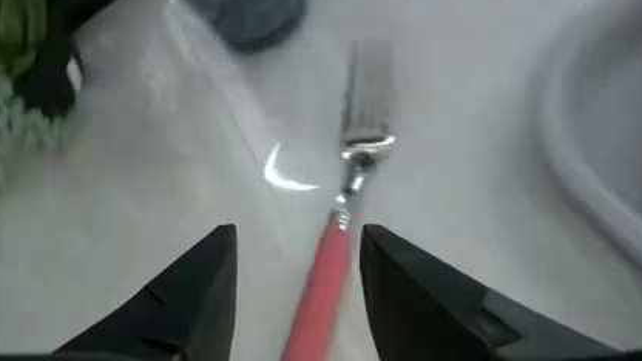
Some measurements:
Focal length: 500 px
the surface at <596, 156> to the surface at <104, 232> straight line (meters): 0.27
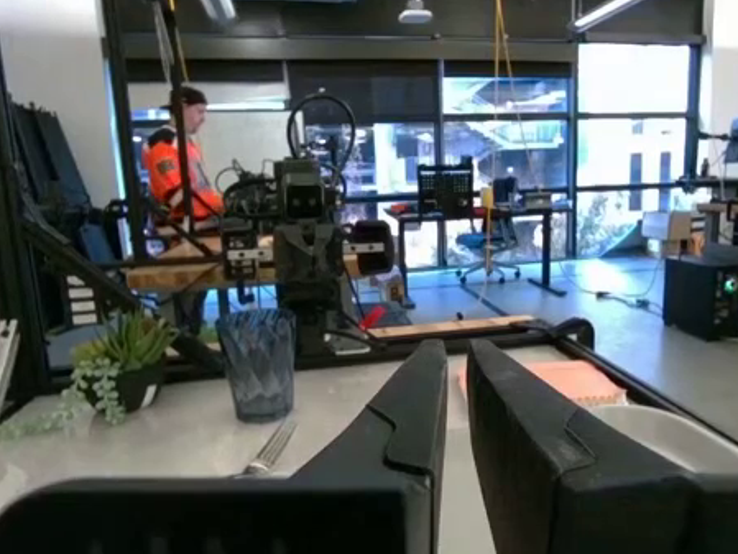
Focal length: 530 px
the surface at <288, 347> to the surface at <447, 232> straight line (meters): 3.75
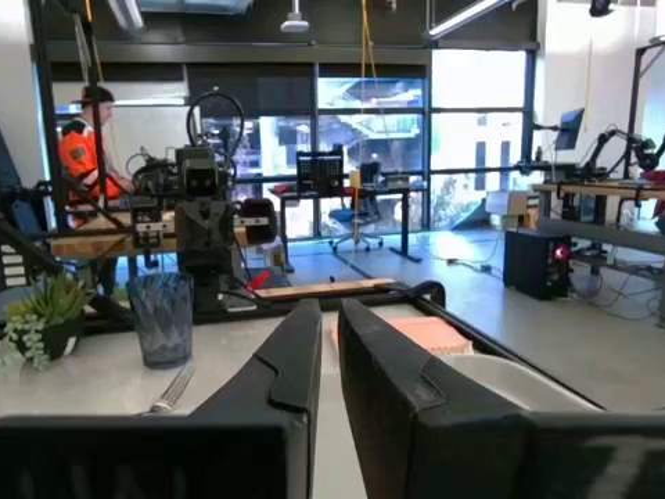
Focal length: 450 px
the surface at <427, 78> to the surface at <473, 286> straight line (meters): 2.38
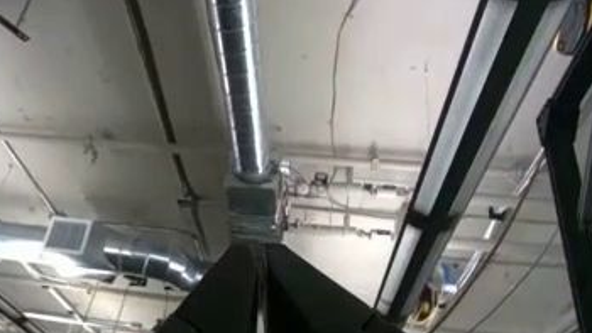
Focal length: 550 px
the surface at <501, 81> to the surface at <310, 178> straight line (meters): 1.60
